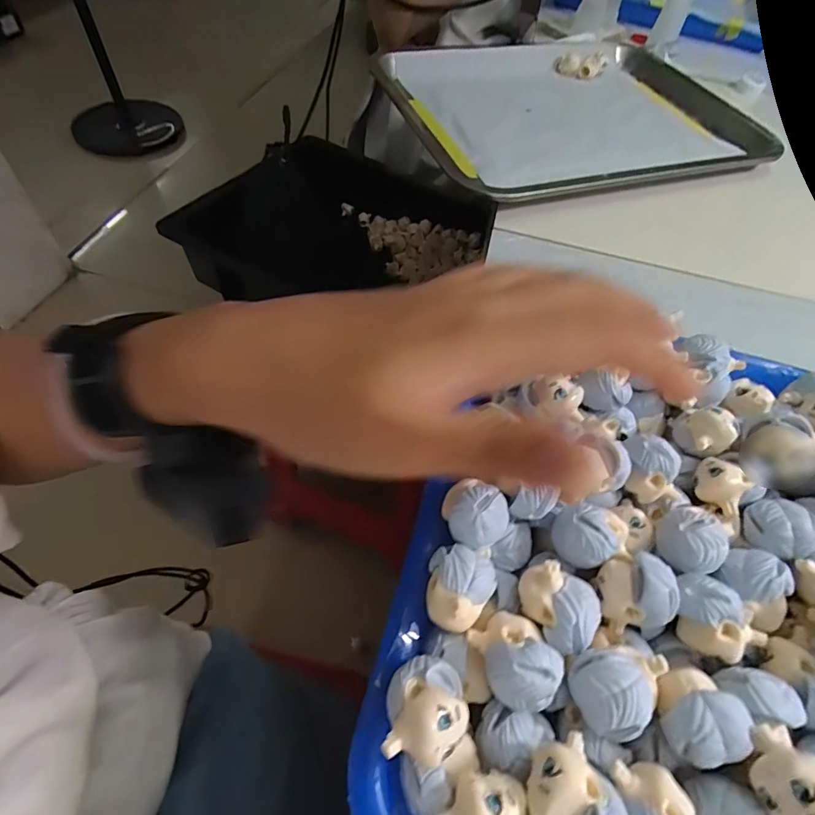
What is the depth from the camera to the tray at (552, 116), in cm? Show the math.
Edges: (372, 65), (783, 150)
Actual size across the line of sight ≈ 42.1 cm
Apparent size = sqrt((783 - 372)^2 + (150 - 65)^2) = 420 px
Focal length ≈ 440 px
Depth = focal length * actual size / apparent size = 440 * 42.1 / 420 = 44.1 cm
